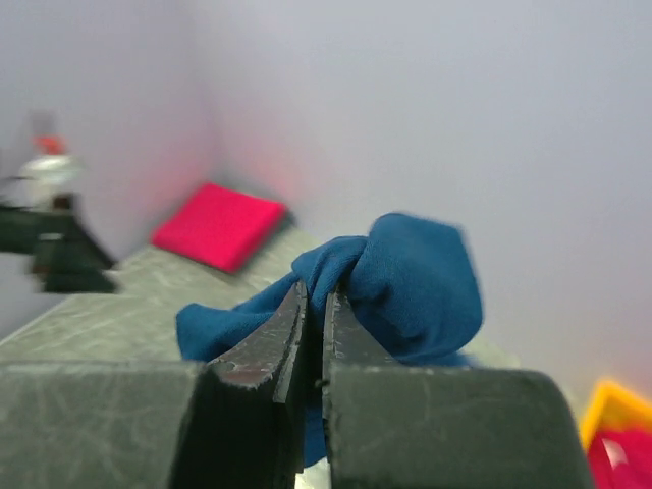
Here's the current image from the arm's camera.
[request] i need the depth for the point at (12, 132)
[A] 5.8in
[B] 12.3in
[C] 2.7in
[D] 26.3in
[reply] [D] 26.3in
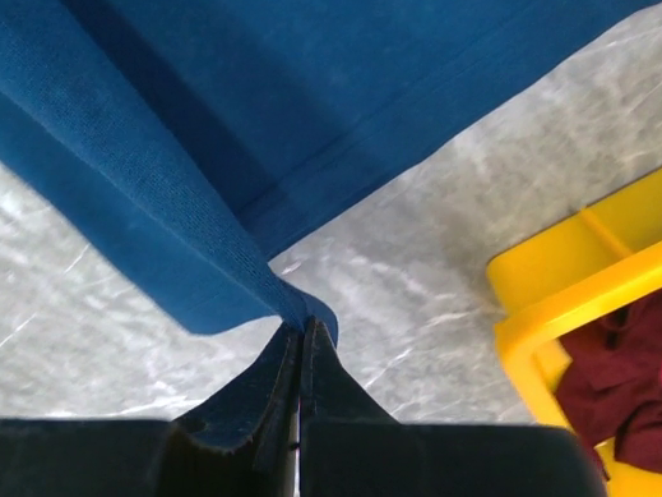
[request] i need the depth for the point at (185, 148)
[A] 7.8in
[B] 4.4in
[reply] [A] 7.8in
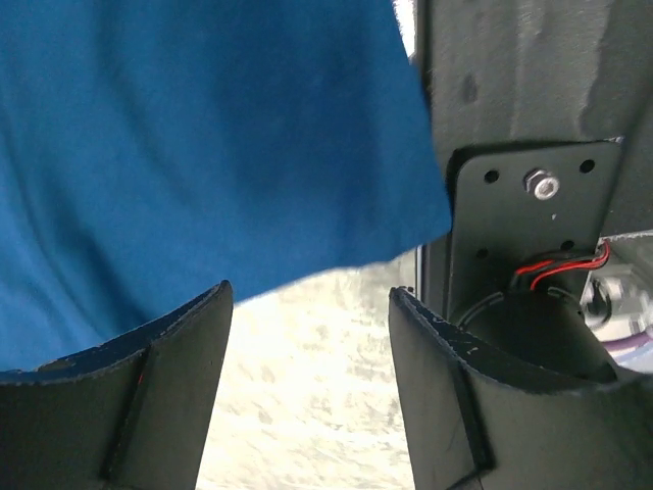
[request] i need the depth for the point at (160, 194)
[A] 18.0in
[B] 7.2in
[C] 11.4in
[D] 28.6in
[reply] [B] 7.2in
